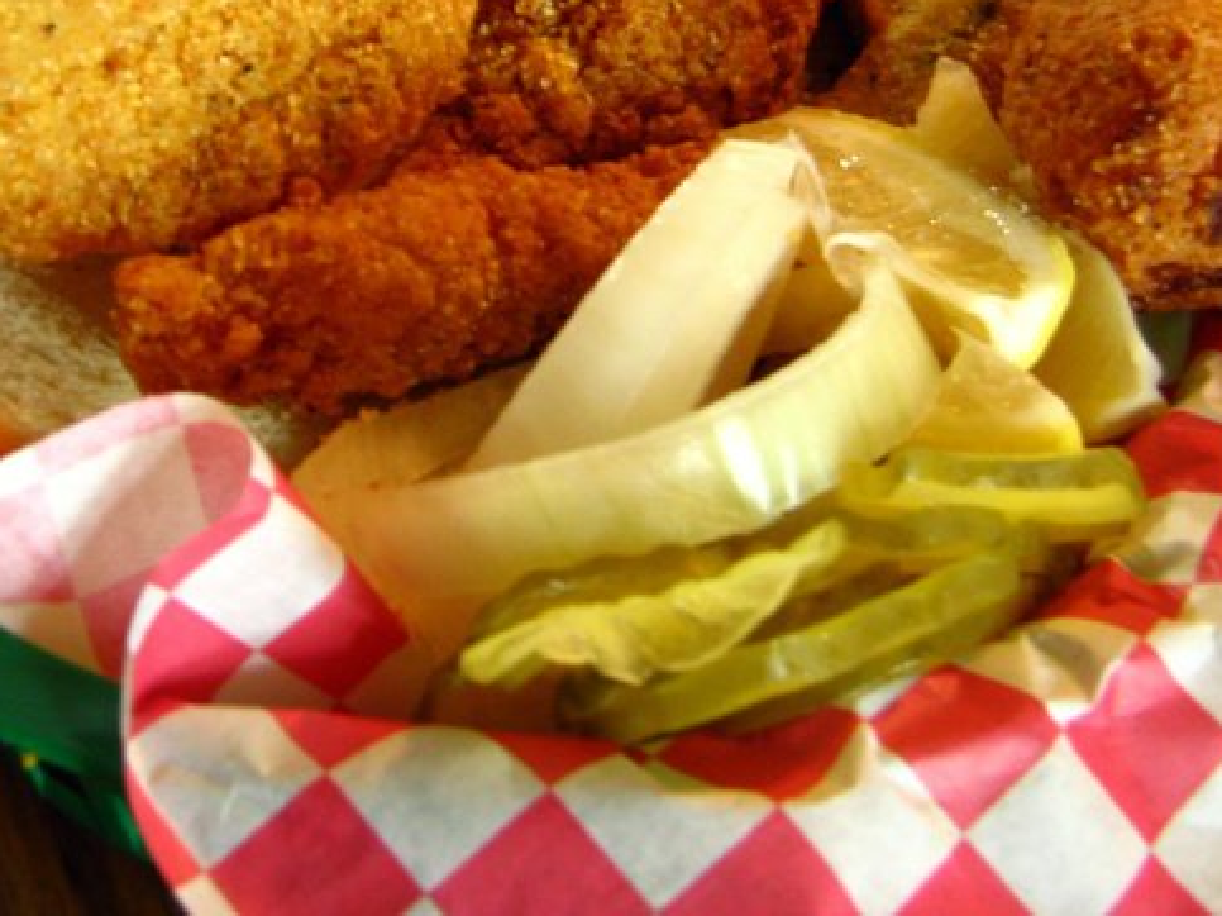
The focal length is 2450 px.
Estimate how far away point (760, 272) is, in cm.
32.3
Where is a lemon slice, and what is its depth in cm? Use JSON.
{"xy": [934, 231], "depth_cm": 34.5}
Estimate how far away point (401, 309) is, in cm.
32.7
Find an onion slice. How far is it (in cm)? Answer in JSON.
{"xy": [648, 474], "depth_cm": 30.0}
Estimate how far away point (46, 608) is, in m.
0.30
